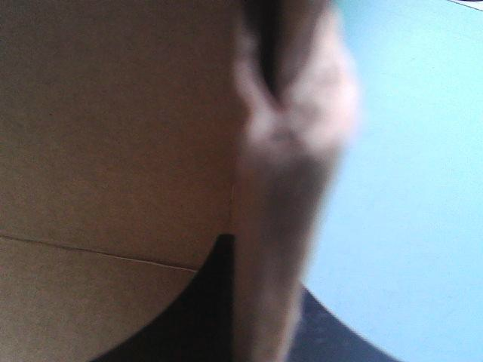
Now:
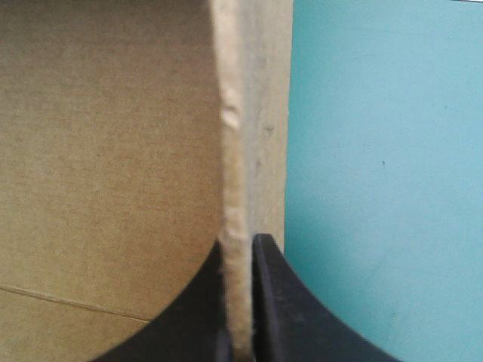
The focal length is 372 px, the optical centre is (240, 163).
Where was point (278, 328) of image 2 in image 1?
on the gripper
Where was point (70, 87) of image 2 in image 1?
out of view
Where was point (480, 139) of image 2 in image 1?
out of view
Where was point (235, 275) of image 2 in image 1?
moved
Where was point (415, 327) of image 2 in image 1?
out of view
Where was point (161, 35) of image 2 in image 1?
out of view
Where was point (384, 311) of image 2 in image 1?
out of view
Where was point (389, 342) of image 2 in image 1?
out of view
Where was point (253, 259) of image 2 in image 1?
on the gripper
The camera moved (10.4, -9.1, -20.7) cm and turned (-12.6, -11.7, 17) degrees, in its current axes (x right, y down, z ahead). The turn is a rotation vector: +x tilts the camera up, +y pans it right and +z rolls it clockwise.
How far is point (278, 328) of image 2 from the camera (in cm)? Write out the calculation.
Match in image 1: it moves with the camera, so can't triangulate
Depth by eye ≈ 7.0 cm
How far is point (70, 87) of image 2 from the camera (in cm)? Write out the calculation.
Match in image 1: out of view, so can't triangulate
Depth by eye ≈ 17.0 cm
